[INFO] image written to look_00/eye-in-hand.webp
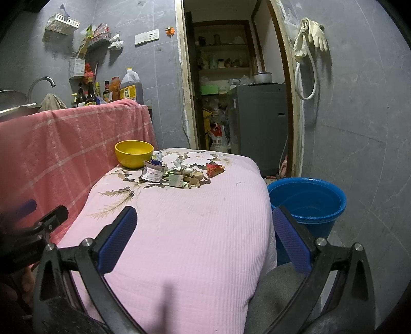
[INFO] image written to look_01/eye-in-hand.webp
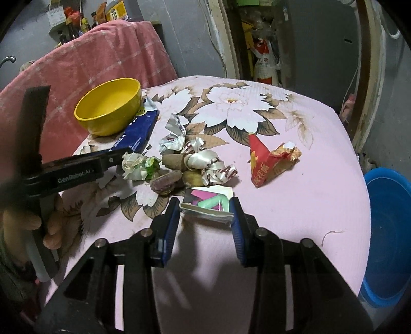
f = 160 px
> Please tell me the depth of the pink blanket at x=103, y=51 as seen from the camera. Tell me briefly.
Its depth is about 10.3 inches.
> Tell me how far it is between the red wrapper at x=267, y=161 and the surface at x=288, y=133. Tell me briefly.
Straight line: 2.8 inches.
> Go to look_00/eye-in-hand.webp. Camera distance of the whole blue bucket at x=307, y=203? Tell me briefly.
19.2 inches from the camera.
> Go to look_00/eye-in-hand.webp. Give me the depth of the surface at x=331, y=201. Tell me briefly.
Looks like 15.0 inches.
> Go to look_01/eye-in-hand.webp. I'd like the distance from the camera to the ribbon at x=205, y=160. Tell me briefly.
Maybe 5.9 inches.
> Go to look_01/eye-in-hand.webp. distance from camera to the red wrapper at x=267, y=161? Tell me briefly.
Its depth is about 4.8 inches.
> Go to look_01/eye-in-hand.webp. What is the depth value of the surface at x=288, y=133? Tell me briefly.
Close to 6.4 inches.
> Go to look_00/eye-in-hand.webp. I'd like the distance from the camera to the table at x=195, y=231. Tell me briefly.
Roughly 9.0 inches from the viewpoint.
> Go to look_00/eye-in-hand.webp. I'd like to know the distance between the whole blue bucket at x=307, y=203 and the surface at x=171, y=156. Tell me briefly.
They're about 21.4 inches apart.
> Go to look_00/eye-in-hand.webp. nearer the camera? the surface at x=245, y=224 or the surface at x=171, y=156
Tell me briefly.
That would be the surface at x=245, y=224.
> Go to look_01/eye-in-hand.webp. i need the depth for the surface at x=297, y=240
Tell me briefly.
Roughly 3.8 inches from the viewpoint.
